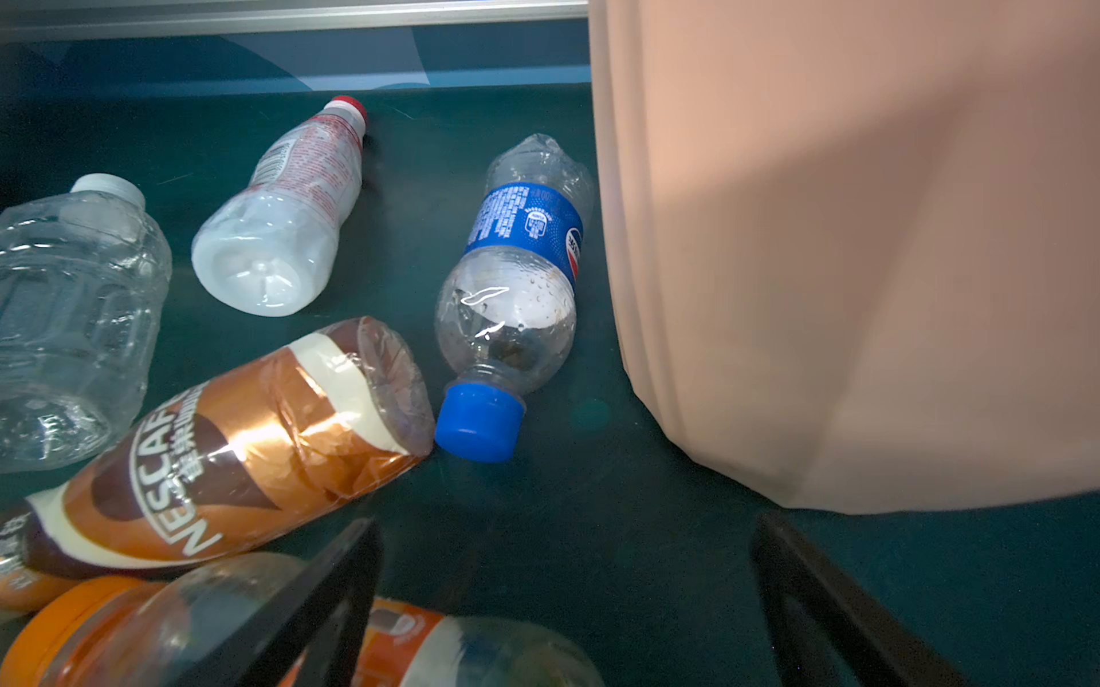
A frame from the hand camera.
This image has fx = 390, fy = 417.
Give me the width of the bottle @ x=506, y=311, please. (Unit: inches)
That'd be about 2.3 inches.

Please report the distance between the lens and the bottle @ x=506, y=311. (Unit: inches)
The depth is 6.2 inches.

